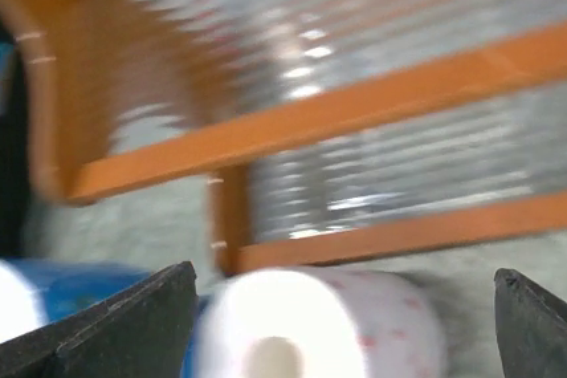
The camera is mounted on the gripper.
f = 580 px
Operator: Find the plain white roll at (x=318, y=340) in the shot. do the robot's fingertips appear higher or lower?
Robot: higher
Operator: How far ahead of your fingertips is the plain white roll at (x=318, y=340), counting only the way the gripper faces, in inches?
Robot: 2.0 inches
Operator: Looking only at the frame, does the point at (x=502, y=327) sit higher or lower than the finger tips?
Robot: lower
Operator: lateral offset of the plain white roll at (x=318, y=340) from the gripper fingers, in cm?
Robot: left by 1.7 centimetres
